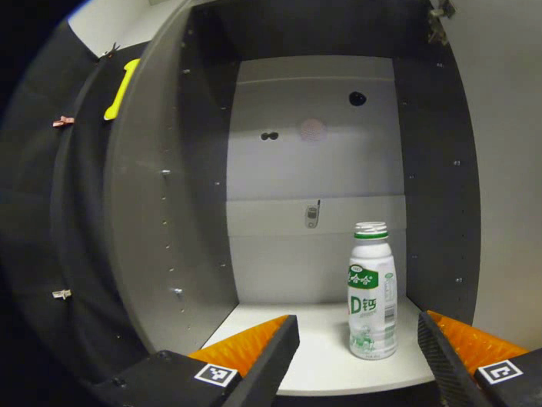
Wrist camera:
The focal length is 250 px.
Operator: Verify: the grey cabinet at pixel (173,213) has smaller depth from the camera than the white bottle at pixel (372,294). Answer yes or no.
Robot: No.
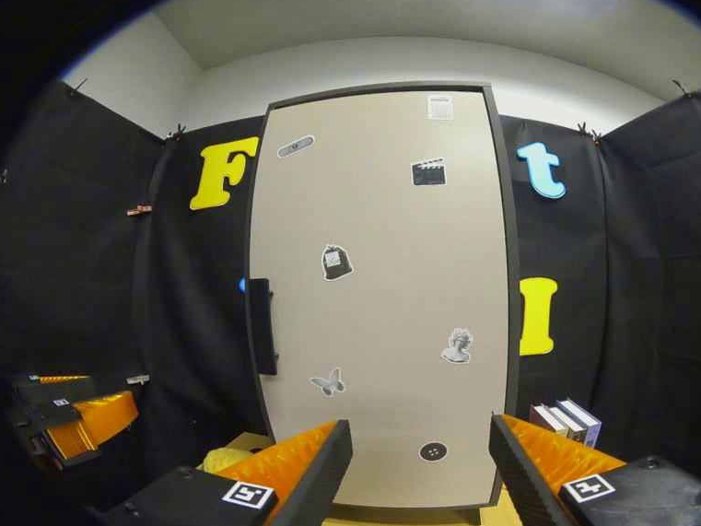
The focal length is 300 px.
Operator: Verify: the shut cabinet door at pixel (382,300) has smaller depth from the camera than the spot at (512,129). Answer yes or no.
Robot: Yes.
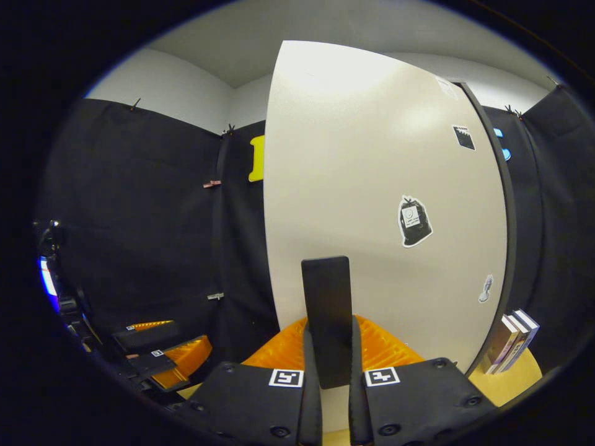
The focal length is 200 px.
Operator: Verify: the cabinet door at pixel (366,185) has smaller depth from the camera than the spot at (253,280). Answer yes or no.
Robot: Yes.
